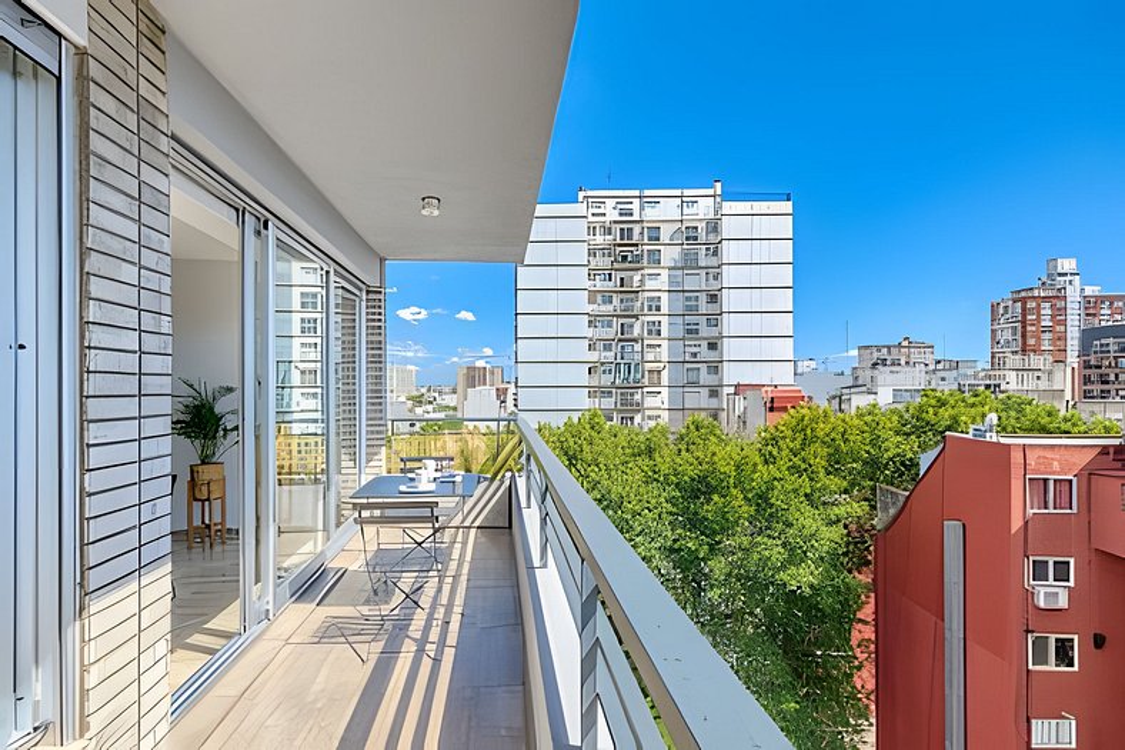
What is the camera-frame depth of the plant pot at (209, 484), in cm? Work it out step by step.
Edge pixels: (207, 463), (207, 501)
Physical size parallel to the image plane ~ 25.4 cm
Size in the image = 501 - 463 = 38 px
Focal length ~ 680 px
Depth = focal length * physical size / size in the image = 680 * 25.4 / 38 = 454.5 cm
